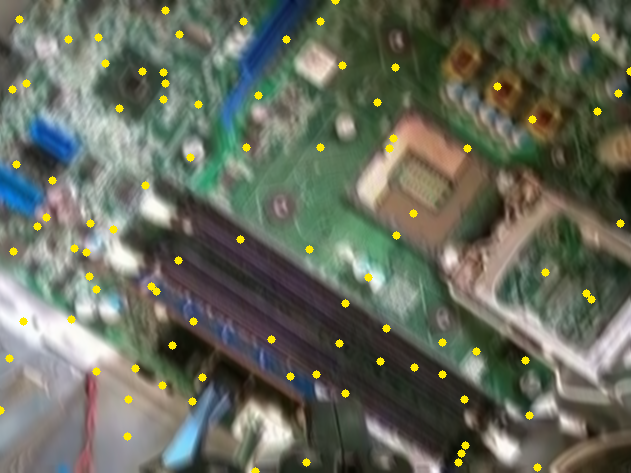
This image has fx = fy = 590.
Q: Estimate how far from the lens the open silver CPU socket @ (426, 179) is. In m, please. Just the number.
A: 0.22
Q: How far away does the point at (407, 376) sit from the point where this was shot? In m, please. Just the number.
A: 0.22
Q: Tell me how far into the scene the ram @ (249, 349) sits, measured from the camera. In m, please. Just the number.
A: 0.20
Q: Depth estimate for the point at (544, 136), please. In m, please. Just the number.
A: 0.22
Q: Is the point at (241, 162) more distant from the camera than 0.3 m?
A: Nope.
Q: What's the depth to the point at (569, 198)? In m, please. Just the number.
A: 0.23
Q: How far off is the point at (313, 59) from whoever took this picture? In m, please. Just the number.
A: 0.22
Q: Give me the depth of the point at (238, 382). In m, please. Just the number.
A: 0.20
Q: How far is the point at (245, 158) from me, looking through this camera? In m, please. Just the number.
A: 0.22
